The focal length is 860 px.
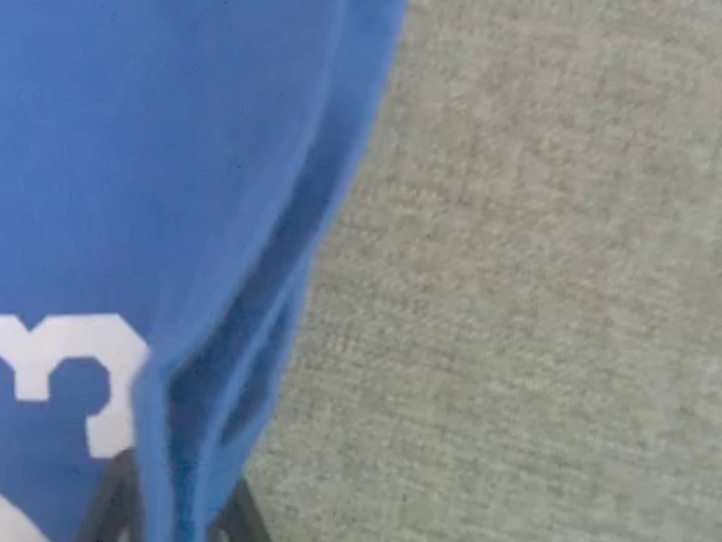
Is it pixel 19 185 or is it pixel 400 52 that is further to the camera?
pixel 400 52

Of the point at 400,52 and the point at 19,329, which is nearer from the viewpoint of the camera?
the point at 19,329

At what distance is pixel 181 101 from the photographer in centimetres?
10.0

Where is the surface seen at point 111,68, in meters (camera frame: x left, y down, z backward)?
(0.029, -0.024, -0.101)

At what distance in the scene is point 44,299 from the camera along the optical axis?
9.2 cm

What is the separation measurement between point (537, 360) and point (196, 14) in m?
0.057

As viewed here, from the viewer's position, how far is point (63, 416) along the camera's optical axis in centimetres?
8.9

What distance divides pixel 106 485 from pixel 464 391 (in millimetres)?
45

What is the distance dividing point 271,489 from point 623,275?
0.049m

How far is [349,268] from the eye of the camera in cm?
10.8

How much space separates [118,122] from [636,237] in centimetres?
6.3

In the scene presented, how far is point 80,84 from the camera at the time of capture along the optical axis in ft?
0.326

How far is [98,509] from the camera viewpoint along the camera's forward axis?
0.263 feet

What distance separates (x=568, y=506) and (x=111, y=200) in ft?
0.210

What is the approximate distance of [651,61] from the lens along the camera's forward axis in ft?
0.395

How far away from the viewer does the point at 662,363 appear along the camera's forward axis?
11.2 centimetres

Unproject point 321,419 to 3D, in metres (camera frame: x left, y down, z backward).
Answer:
(0.004, 0.018, -0.104)

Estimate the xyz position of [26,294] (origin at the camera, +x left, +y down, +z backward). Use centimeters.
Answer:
(3.7, 0.2, -9.2)

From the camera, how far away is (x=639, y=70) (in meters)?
0.120

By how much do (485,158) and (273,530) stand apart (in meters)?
0.052
